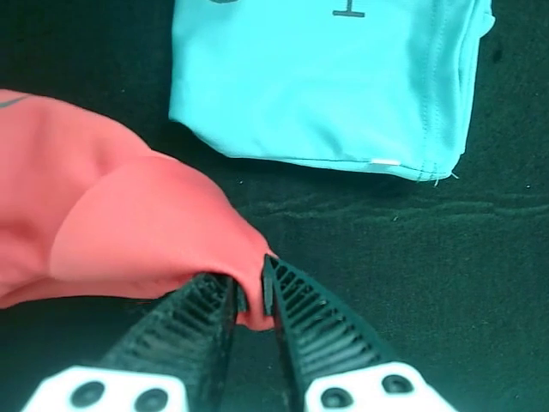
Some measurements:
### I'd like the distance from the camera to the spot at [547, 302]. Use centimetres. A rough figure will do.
approximately 26 cm

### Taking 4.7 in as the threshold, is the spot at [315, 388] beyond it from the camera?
no

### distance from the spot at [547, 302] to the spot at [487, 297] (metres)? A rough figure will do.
approximately 0.04 m

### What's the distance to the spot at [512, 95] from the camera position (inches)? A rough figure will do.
approximately 10 in

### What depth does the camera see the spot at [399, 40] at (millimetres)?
approximately 217 mm

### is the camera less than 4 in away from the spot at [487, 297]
no

